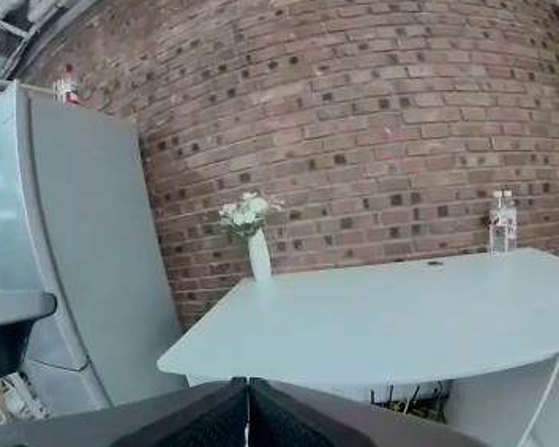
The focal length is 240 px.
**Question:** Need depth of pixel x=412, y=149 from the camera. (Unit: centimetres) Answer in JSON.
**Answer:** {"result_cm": 84}

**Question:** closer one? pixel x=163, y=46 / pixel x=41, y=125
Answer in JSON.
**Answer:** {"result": "pixel x=41, y=125"}

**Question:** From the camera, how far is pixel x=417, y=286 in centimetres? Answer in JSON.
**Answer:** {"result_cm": 64}

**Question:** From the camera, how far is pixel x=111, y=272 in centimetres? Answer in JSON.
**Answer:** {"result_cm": 67}

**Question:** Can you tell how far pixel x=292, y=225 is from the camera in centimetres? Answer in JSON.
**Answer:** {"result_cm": 93}

